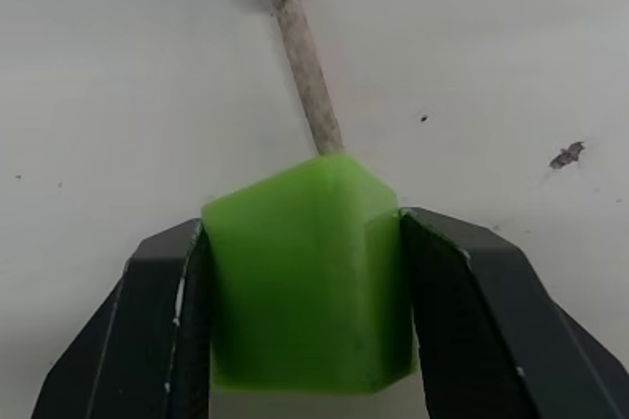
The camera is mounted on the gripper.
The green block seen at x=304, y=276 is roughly 1.1 inches across.
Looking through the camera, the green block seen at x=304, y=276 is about 3.3 inches away.
